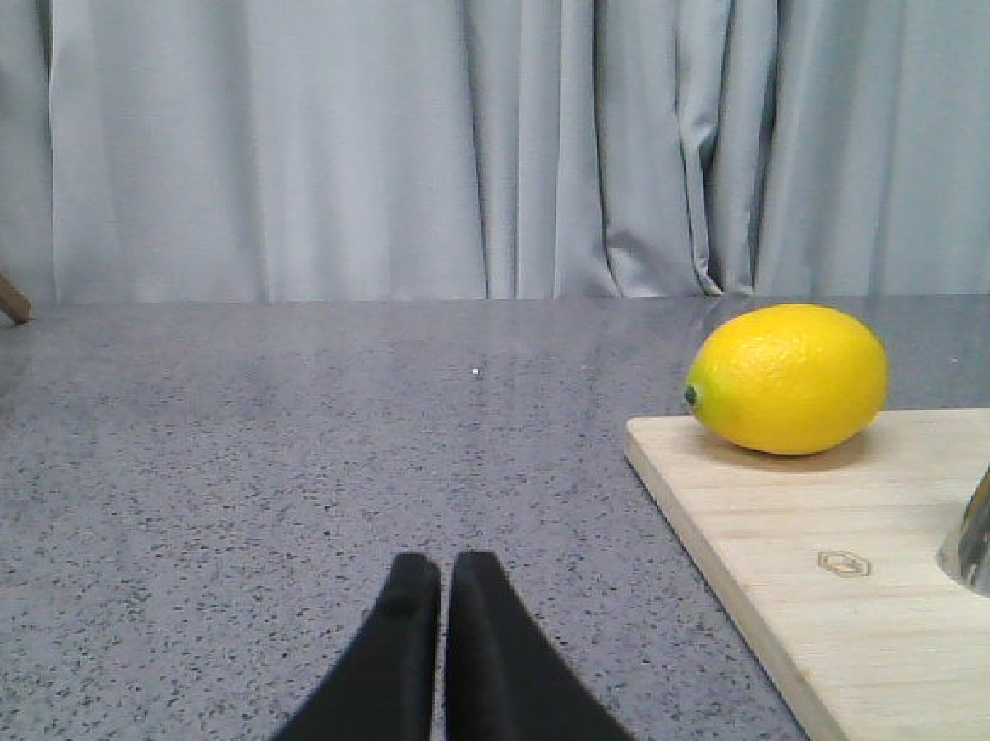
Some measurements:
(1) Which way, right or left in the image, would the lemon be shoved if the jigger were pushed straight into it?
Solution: left
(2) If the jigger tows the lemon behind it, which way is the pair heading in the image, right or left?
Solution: right
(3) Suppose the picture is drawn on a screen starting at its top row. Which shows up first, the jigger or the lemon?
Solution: the lemon
